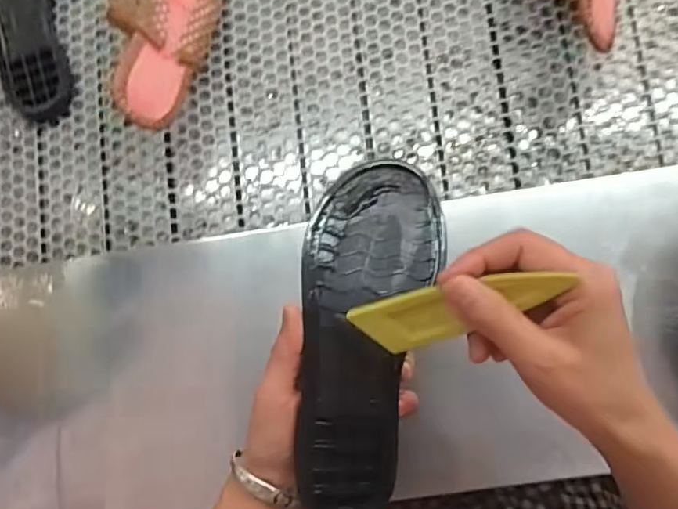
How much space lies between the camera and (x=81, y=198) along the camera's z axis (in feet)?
1.804

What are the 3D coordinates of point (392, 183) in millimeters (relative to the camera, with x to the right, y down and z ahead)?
(38, -46, 372)

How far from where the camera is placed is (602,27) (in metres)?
0.460

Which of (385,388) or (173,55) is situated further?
(173,55)

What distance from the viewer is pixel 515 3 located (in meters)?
0.553

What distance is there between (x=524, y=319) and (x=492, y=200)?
263mm

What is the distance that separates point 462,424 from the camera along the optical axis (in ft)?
2.607

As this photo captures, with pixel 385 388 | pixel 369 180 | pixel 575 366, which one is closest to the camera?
pixel 575 366

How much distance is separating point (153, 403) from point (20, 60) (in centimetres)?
48.9

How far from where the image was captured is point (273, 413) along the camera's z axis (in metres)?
0.323

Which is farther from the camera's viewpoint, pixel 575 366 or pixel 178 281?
pixel 178 281

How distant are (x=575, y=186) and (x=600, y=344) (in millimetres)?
275

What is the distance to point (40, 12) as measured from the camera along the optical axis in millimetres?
607

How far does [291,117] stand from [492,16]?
0.220 m

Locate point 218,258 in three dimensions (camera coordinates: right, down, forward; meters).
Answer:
(-0.196, 0.012, 0.889)

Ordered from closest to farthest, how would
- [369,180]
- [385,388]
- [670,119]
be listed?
[385,388] → [369,180] → [670,119]

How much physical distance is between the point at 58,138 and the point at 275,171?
0.226m

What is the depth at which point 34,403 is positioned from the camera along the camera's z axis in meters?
0.702

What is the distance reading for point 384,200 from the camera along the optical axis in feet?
1.199

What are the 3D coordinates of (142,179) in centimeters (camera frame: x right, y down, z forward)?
(-19.2, -6.9, 54.8)

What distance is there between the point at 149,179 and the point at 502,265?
0.392 m

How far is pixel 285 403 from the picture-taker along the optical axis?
1.062 ft

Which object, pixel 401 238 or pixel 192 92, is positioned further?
pixel 192 92
